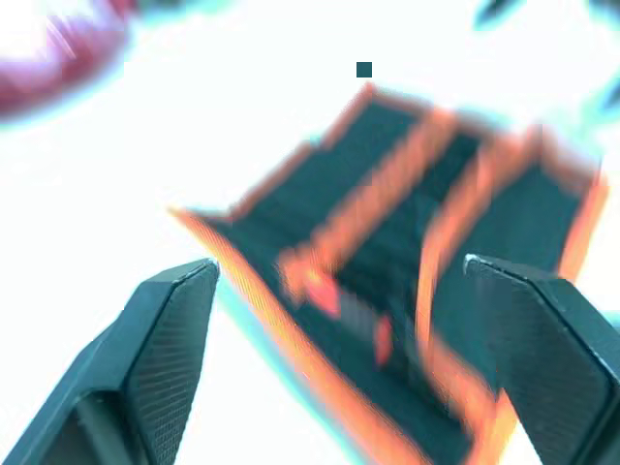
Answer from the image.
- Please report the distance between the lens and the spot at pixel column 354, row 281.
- From the viewpoint of this photo, the spot at pixel column 354, row 281 is 16.1 cm away.
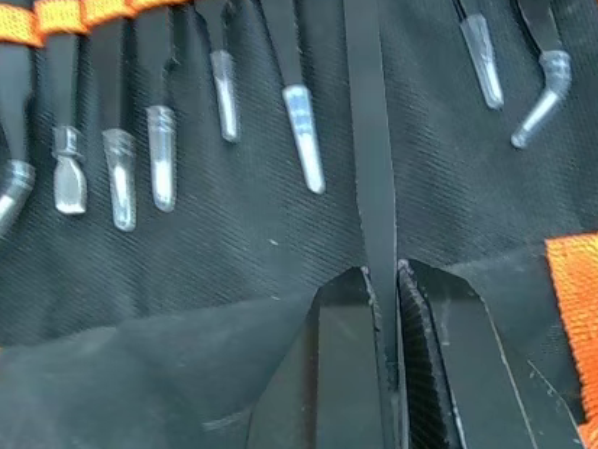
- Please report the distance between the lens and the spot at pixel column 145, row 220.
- From the viewpoint of this photo, the spot at pixel column 145, row 220 is 13.9 cm away.
